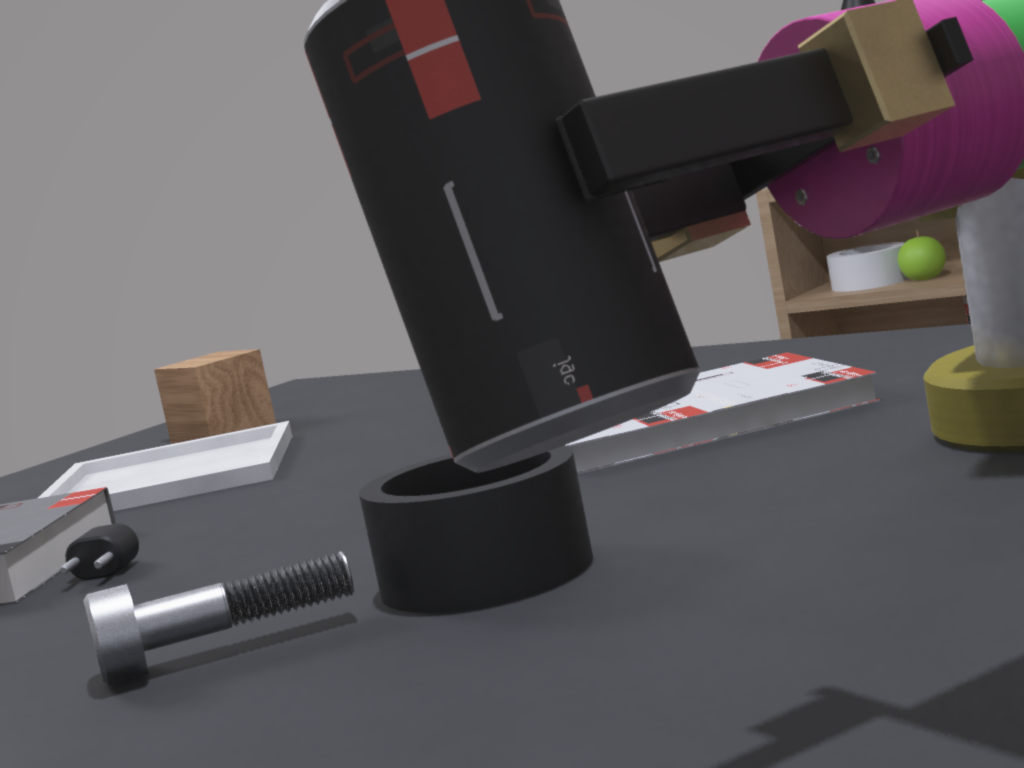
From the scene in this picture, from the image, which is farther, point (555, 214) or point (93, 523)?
point (93, 523)

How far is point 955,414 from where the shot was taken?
0.787 meters

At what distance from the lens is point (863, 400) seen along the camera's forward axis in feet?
3.087

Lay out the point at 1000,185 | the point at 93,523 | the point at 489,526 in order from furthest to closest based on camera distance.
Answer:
the point at 93,523, the point at 489,526, the point at 1000,185

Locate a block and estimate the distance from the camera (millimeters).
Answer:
(215, 395), 1263 millimeters

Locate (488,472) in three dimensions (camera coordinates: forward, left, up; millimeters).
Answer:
(765, 11, -41)

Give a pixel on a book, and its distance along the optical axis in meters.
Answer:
(731, 408), 0.923 meters

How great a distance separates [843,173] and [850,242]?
197.9cm

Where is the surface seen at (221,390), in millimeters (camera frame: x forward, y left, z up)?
(1267, 221, -5)

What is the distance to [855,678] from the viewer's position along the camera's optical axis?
20.74 inches

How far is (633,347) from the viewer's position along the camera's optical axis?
1.292ft

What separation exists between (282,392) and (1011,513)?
0.904m

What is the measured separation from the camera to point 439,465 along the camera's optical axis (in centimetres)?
76.2

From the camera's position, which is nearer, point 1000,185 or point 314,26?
point 314,26

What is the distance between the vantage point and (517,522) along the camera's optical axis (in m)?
0.686

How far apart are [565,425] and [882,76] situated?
12.2cm

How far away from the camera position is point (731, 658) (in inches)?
22.34

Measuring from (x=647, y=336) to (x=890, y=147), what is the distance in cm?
10.9

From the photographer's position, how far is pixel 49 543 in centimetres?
91.0
